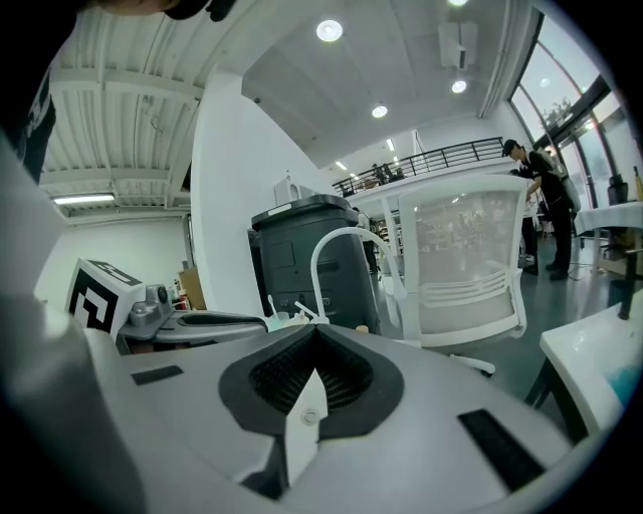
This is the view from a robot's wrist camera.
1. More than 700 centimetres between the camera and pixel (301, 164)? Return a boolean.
false
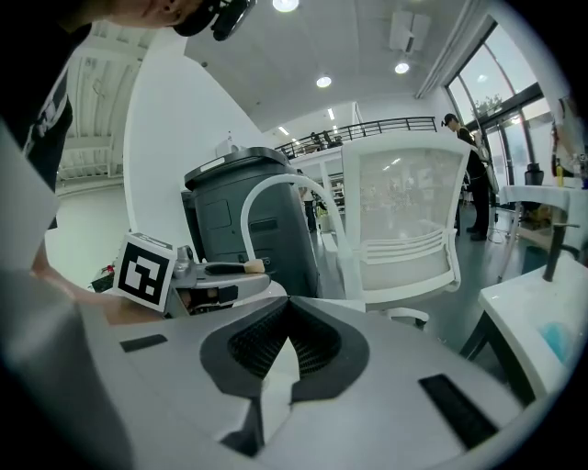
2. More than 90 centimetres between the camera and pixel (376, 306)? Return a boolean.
false
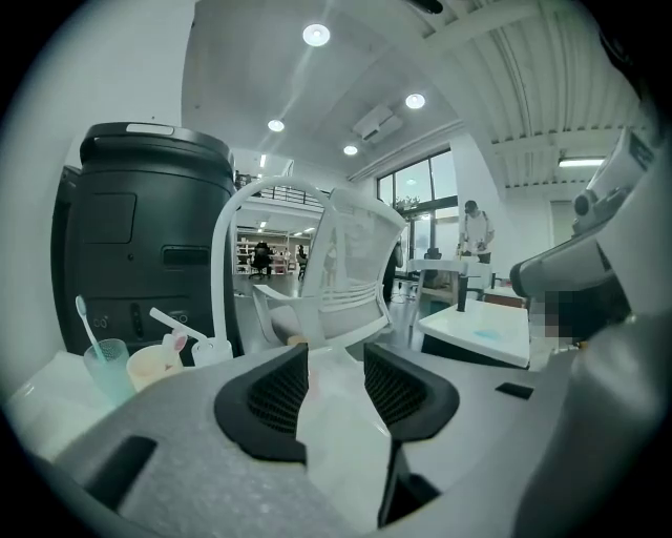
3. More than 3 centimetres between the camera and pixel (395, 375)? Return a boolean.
true
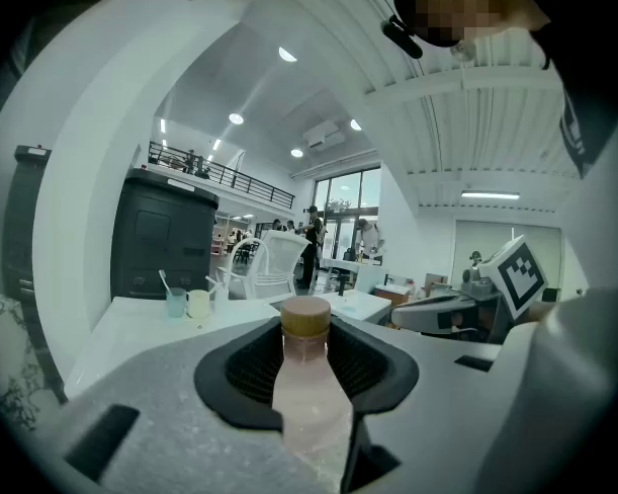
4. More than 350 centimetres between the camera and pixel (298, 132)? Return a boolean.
true
